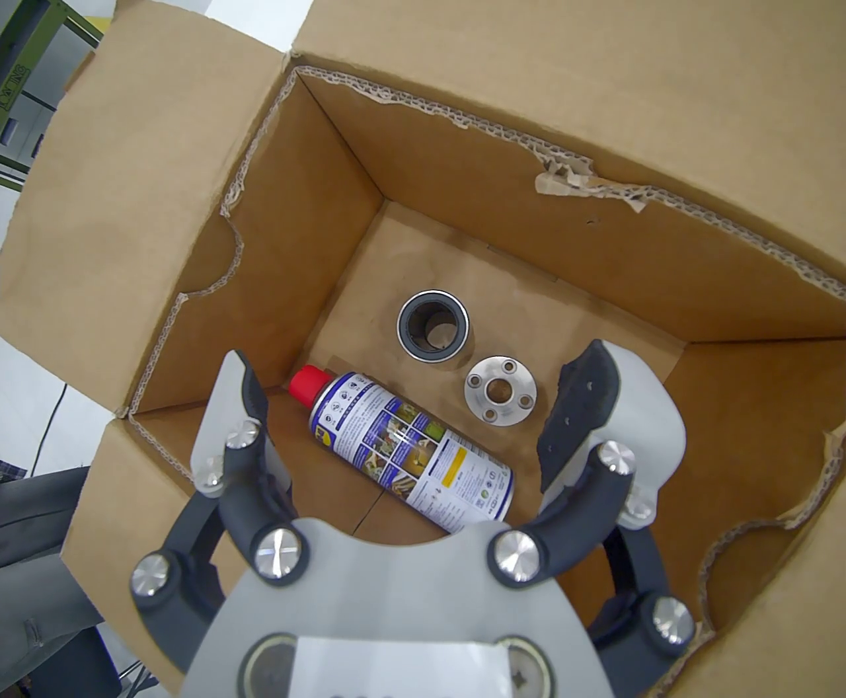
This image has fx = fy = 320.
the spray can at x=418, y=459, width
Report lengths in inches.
2.4 inches
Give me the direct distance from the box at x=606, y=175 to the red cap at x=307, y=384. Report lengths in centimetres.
24.2 centimetres
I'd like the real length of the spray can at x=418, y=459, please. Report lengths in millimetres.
193 millimetres
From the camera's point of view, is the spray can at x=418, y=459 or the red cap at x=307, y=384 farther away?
The red cap
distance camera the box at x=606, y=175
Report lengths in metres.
0.124 metres
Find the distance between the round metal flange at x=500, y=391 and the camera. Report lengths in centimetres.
25.5 centimetres
